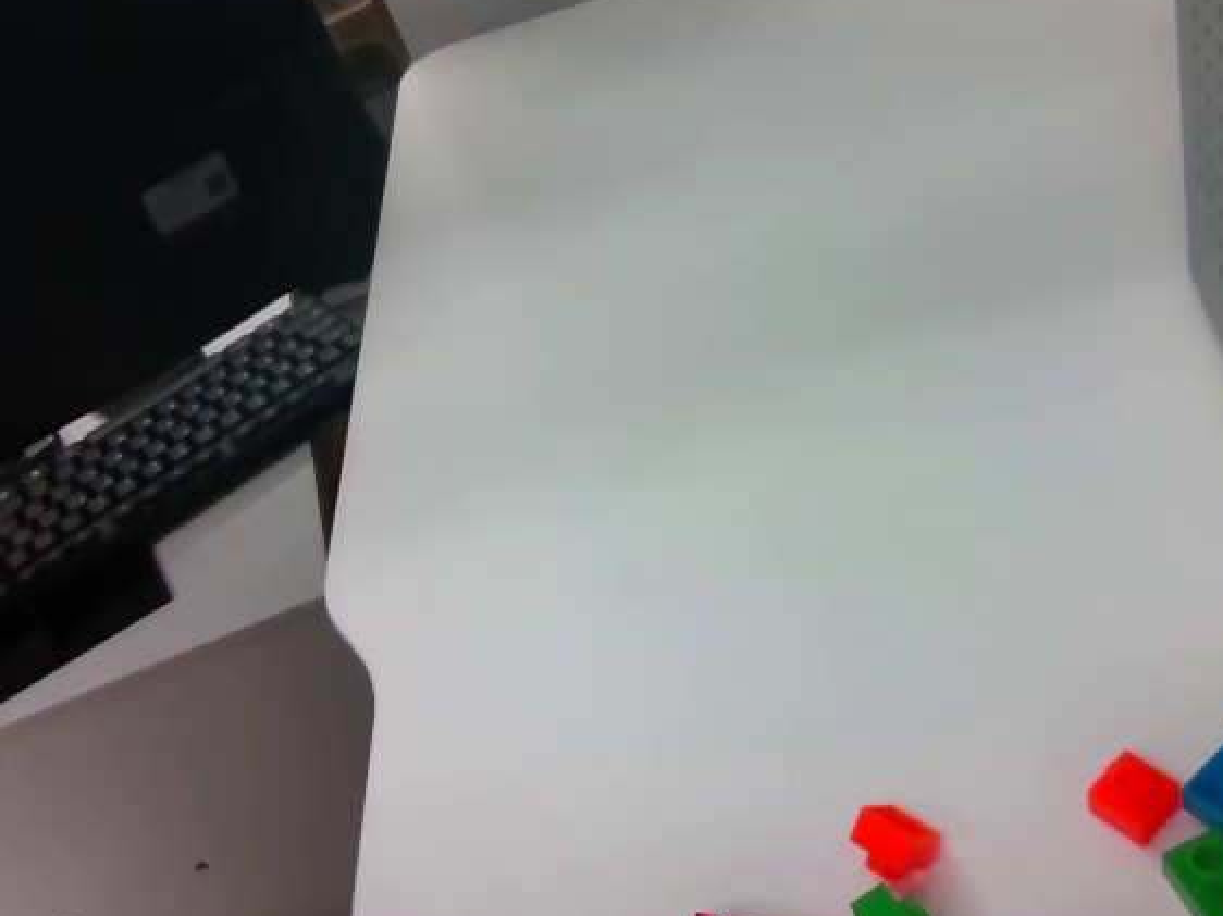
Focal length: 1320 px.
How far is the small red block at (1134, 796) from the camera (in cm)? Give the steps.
Actual span ≈ 1.7 cm
Opposite edges: (1114, 828), (1154, 768)
Apparent span = √((1154 − 1114)² + (828 − 768)²) = 72 px
Distance from the camera = focal length × actual span / apparent span = 1320 × 1.7 / 72 = 31.2 cm
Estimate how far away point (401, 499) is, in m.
0.48
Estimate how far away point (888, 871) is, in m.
0.32
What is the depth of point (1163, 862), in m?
0.30
